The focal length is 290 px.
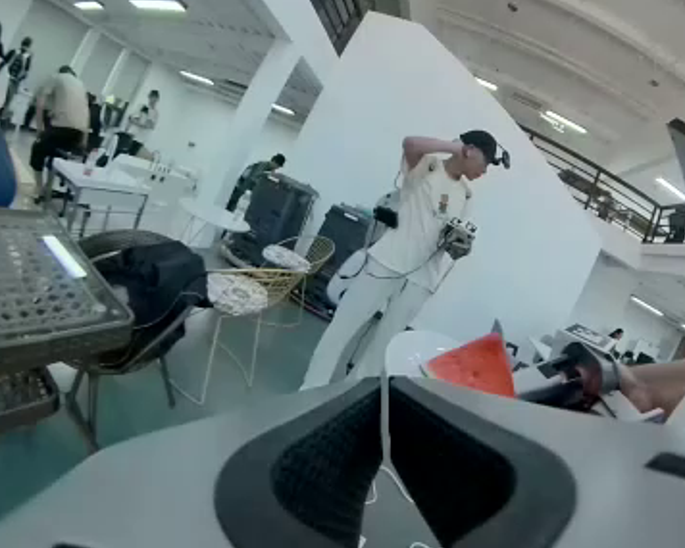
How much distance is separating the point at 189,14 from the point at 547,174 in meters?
5.372

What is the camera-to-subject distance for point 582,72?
3.693 meters

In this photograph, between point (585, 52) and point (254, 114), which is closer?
point (254, 114)

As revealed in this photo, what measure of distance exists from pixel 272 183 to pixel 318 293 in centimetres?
119.1

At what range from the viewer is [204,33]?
337.1 centimetres

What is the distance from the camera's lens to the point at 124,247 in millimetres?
946

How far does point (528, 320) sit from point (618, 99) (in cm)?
522.9

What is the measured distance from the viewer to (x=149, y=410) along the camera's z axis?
1.094m

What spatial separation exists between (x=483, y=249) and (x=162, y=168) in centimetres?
501.1

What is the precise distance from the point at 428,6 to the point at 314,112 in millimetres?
3970

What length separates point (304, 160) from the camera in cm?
353.2

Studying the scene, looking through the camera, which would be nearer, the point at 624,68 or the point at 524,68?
the point at 624,68

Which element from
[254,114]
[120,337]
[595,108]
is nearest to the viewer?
[120,337]

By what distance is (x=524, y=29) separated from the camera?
3.773 metres

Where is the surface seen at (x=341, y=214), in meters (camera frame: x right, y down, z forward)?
(-0.014, -0.564, 2.716)

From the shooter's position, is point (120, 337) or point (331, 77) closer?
point (120, 337)

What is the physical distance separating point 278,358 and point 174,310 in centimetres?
109.7

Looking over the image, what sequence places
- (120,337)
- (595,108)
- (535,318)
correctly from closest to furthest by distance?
(120,337) < (535,318) < (595,108)

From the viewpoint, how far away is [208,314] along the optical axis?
196.2 centimetres

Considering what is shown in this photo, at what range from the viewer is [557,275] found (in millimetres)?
3057

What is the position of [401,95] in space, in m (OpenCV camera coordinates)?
(0.698, -2.223, 3.146)

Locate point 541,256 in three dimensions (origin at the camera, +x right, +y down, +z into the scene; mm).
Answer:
(2423, -164, 3072)

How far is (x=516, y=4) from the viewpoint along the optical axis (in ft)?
10.927
